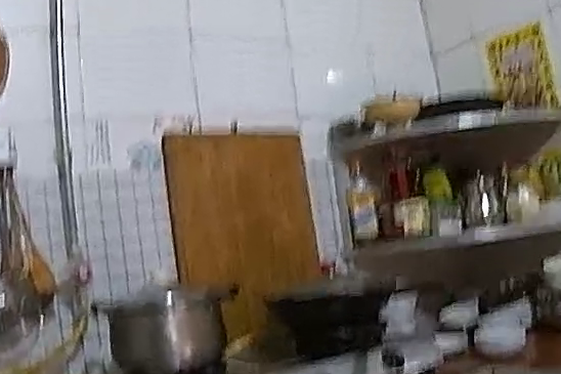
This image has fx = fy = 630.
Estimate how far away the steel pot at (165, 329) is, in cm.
130.3
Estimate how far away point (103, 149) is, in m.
1.544
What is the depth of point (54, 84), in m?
1.477
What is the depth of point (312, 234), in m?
1.848
